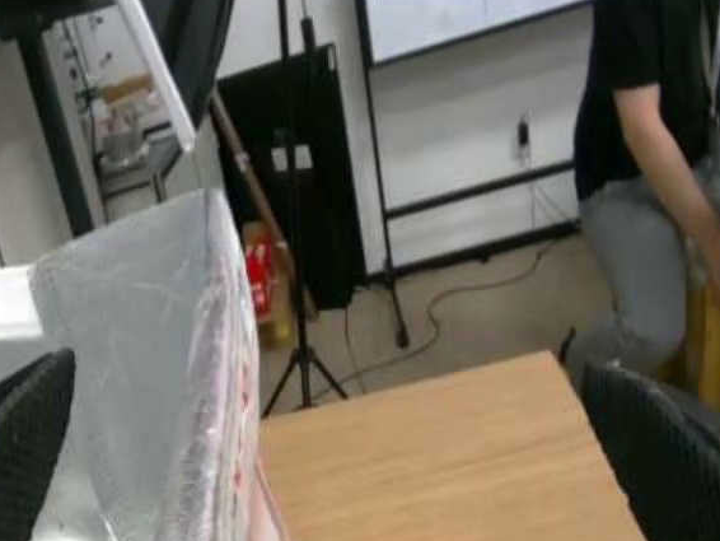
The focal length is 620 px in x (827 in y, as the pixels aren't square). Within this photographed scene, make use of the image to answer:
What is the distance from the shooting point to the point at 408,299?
2734 millimetres

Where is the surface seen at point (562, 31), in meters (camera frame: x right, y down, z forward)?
(0.793, -0.706, 2.656)

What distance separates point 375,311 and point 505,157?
2.418 ft

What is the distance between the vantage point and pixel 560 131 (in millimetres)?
2774

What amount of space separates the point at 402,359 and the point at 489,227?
0.721 meters

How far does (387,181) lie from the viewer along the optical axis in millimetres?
2758

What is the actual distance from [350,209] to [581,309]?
93.2cm

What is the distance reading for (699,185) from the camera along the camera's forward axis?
1.578 metres

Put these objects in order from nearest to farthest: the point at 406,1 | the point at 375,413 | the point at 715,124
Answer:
the point at 375,413
the point at 715,124
the point at 406,1

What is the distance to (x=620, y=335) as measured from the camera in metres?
1.579

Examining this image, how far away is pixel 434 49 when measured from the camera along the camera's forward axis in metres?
2.413

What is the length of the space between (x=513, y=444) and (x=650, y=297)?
1.065 metres

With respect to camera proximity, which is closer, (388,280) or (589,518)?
(589,518)

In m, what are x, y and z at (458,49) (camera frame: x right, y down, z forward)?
(0.386, -0.664, 2.638)

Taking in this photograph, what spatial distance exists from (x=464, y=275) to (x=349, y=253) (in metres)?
0.523

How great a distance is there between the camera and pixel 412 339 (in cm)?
246.8

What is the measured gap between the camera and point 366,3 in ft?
7.597

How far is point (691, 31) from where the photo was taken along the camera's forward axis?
148.1 cm

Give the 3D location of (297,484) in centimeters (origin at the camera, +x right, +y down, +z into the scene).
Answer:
(-6.6, 16.7, 63.2)

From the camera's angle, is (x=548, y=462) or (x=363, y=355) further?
(x=363, y=355)

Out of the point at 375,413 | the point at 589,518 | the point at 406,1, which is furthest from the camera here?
the point at 406,1

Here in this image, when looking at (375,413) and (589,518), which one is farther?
(375,413)

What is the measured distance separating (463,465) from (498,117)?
89.36 inches
